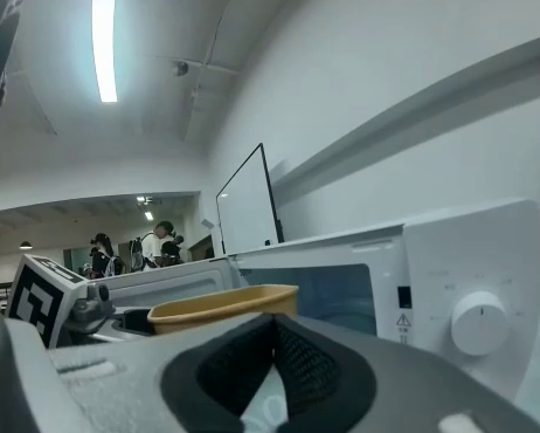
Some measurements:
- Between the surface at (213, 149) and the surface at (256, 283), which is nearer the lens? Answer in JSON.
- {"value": "surface at (256, 283)"}
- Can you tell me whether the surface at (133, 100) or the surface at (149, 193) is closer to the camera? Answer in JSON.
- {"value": "surface at (133, 100)"}
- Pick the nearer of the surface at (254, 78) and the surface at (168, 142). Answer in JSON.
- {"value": "surface at (254, 78)"}
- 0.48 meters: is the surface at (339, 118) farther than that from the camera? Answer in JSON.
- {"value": true}
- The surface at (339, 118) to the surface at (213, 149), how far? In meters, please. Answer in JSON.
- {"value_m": 2.25}
